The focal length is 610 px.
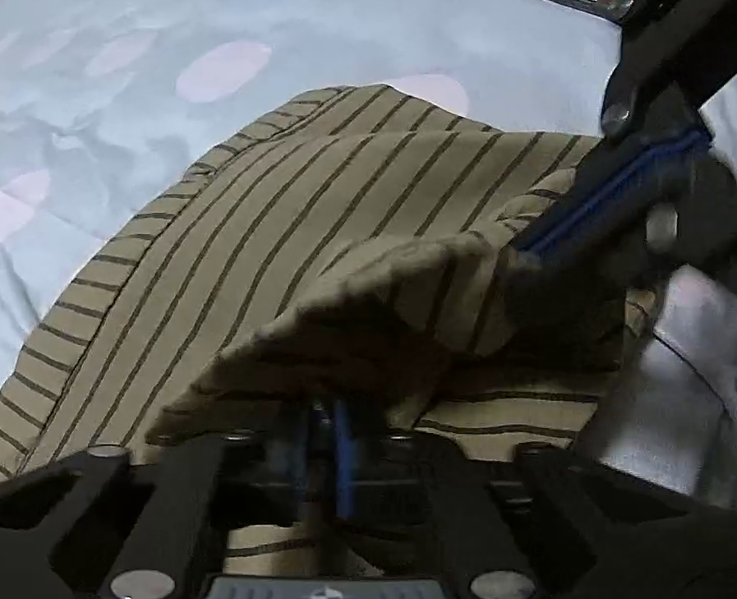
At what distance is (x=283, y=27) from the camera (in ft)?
1.30

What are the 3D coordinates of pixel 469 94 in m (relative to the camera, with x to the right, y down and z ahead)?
(0.053, -0.105, 0.301)

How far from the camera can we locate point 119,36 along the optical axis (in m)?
0.48

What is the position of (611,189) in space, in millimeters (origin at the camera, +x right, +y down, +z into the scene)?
(46, -20, 108)

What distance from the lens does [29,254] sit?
32.6cm

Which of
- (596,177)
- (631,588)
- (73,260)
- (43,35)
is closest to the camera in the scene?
(631,588)

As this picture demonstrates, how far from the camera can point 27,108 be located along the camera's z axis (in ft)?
1.47

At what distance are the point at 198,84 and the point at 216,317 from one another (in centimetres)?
24.0

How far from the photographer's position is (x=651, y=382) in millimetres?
207

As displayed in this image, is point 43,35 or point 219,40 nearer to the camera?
point 219,40

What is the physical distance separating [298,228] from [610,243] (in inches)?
4.85

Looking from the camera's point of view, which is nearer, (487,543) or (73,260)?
(487,543)

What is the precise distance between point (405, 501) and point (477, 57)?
0.28 metres

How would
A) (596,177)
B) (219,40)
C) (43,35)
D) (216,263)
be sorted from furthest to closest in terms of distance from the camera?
1. (43,35)
2. (219,40)
3. (216,263)
4. (596,177)

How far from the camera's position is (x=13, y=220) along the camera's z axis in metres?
0.35

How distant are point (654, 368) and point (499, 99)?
15.7cm

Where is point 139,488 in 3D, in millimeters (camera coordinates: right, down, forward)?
(-35, 30, 86)

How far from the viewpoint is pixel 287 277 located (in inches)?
7.97

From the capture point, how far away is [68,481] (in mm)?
82

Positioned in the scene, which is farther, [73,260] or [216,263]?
[73,260]

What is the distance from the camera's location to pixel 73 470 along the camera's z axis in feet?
0.27

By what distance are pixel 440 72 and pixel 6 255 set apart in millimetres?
282

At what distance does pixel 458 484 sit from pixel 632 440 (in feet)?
0.46
